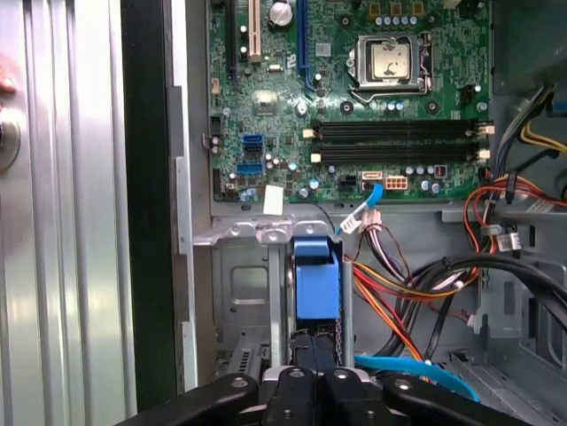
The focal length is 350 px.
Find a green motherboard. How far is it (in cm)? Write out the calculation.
Position in the image: (302, 123)
Opposite edges: (210, 100), (488, 100)
Apparent size = 488 - 210 = 278 px
True size ≈ 25.1 cm
Depth = focal length * true size / apparent size = 350 * 25.1 / 278 = 31.6 cm
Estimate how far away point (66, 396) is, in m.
0.343
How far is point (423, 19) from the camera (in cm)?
31.0
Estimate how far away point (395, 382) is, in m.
0.113
